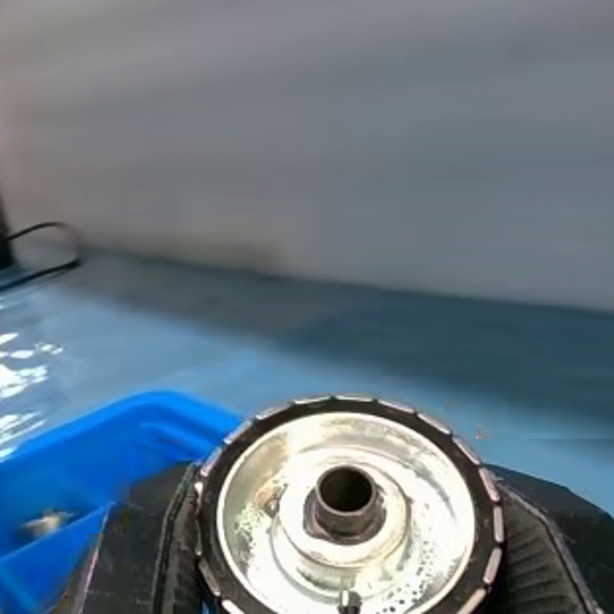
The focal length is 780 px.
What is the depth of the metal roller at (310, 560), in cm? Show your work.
True size ≈ 3.1 cm
Opposite edges: (199, 563), (500, 556)
Size in pixels = √((500 - 199)² + (563 - 556)²) = 301 px
Distance from the camera = focal length · true size / size in pixels = 780 · 3.1 / 301 = 8.0 cm
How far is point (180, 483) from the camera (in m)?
0.089
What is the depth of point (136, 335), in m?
0.692
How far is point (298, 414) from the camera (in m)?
0.093
